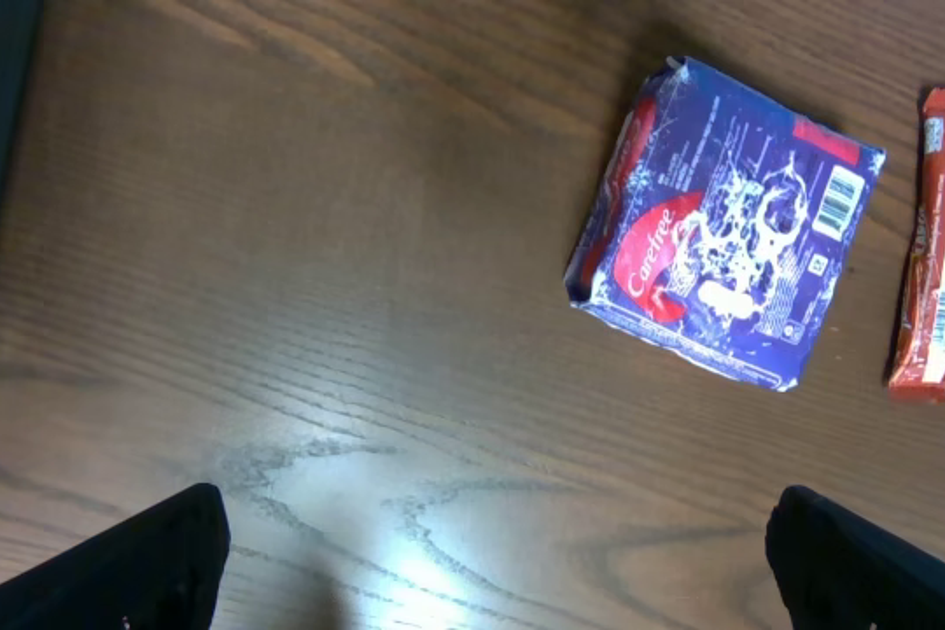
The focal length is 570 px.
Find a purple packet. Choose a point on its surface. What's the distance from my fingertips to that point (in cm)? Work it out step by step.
Where the fingertips would meet: at (491, 517), depth ≈ 9.5 cm
Purple packet: at (707, 261), depth ≈ 26.1 cm
Forward = object depth − fingertip depth = 26.1 − 9.5 = 16.6 cm
Right of the fingertips ≈ 9.8 cm
Down from the fingertips ≈ -5.9 cm
Total distance = √(forward² + right² + down²) = √(16.6² + 9.8² + (-5.9)²) = 20.2 cm
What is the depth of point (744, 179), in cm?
25.9
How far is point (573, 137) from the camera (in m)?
0.307
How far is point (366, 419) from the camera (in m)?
0.309
